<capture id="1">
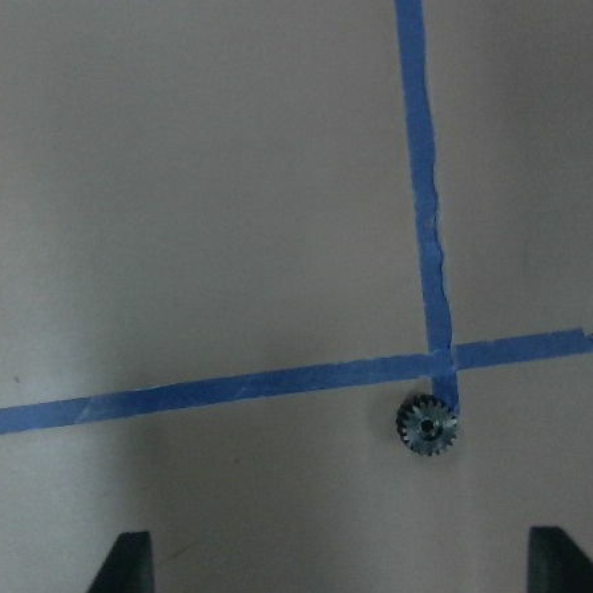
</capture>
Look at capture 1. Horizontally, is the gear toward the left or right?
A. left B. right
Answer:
B. right
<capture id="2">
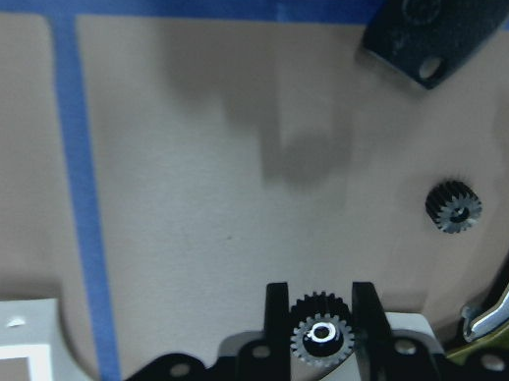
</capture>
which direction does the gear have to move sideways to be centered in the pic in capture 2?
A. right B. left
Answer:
B. left
